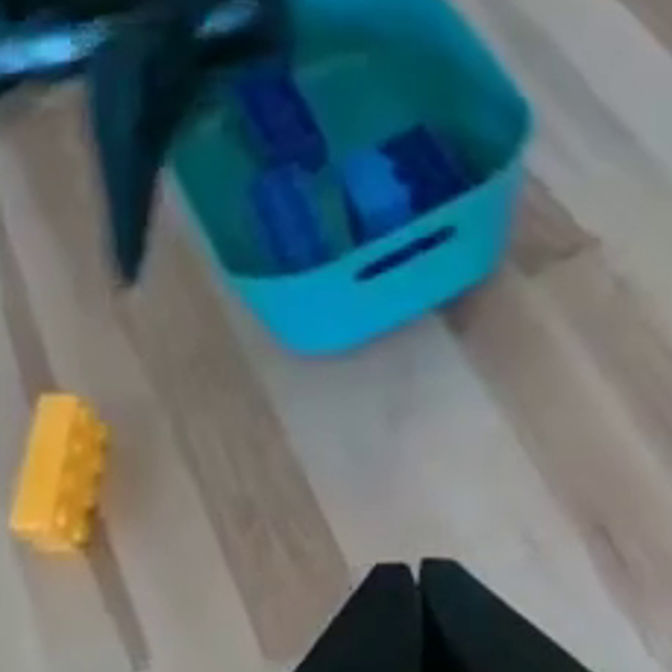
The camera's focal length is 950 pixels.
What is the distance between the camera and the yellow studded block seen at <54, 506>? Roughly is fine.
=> About 41 cm
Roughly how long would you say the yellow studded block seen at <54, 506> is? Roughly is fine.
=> About 7 cm
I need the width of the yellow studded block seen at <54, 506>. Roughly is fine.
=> About 3 cm
